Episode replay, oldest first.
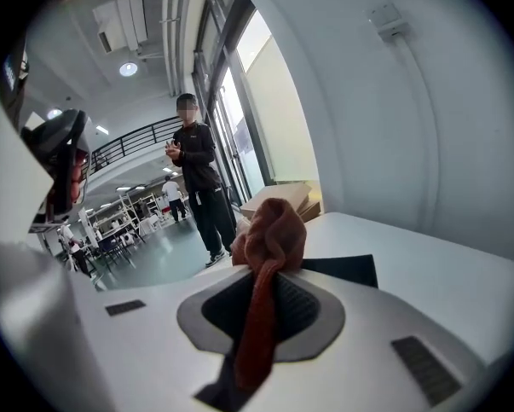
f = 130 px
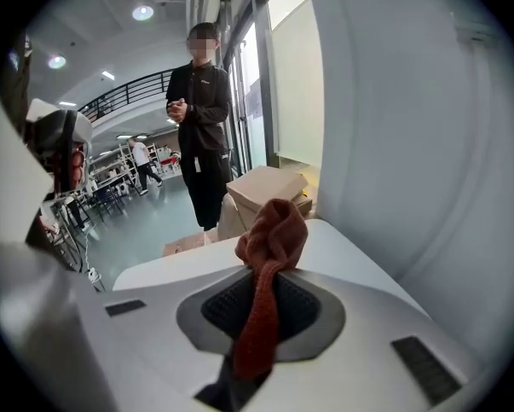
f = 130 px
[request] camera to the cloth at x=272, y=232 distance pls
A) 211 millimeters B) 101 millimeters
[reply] B)
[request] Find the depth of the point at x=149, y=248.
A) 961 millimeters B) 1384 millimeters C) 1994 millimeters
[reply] B)
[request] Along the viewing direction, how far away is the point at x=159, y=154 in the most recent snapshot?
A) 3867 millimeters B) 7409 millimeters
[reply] A)
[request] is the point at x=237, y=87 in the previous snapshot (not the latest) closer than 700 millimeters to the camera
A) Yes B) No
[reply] B)
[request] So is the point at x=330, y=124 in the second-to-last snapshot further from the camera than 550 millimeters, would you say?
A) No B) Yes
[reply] A)
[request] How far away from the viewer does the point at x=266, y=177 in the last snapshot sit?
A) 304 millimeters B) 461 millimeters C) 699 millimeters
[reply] B)
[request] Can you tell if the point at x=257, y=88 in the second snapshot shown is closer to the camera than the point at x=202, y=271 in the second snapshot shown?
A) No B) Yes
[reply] A)
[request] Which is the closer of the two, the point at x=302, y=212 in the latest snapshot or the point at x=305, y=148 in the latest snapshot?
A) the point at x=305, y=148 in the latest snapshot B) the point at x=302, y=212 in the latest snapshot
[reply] B)
